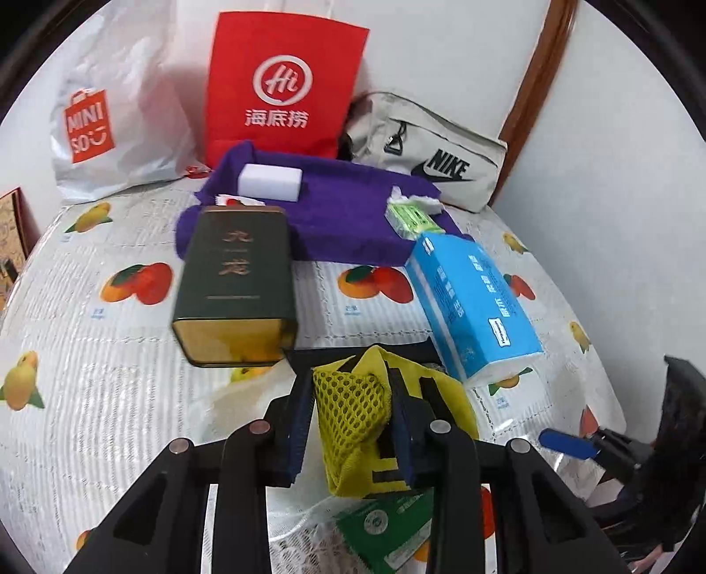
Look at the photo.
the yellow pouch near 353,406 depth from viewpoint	10.0 cm.
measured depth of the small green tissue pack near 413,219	33.8 cm.
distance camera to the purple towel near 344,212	34.8 cm.
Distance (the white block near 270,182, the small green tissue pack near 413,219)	19.1 cm.
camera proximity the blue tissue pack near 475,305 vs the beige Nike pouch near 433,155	The blue tissue pack.
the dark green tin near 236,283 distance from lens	15.6 cm.
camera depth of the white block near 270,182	31.0 cm.
